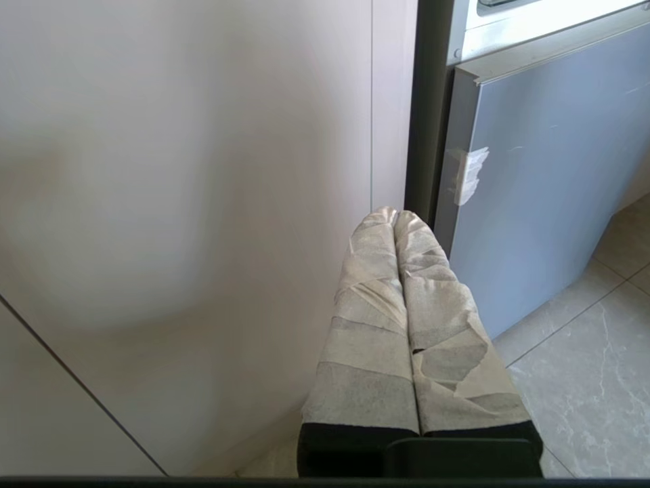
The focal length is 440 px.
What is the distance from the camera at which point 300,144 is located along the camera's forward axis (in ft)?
1.734

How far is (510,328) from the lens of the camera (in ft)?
3.828

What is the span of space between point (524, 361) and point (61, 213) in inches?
41.50

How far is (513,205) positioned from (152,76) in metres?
0.585

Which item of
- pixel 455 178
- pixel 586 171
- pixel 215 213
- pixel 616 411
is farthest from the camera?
pixel 616 411

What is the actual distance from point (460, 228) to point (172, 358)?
46.4 cm

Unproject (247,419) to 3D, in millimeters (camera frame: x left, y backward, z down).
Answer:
(147, -845, 329)

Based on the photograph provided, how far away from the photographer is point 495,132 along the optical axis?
1.932 ft

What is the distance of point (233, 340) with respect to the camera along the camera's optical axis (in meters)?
0.676

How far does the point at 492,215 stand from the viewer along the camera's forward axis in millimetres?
718

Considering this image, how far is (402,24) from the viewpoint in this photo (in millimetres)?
503

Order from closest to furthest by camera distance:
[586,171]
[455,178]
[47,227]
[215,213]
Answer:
1. [47,227]
2. [215,213]
3. [455,178]
4. [586,171]

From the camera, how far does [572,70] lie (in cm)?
60.5

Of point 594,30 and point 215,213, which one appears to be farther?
point 594,30

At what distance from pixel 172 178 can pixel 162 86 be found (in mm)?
95

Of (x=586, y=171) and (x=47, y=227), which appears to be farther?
(x=586, y=171)

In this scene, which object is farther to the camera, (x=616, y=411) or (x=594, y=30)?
(x=616, y=411)

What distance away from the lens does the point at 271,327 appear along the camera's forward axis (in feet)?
2.329

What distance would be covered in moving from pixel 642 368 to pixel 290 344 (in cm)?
92.2

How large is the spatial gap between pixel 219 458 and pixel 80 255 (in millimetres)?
576

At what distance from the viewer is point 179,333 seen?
0.605m

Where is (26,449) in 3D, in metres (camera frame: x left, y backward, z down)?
(0.372, -0.579, 0.257)

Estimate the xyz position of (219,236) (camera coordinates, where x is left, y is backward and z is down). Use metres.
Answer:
(0.128, -0.544, -0.010)
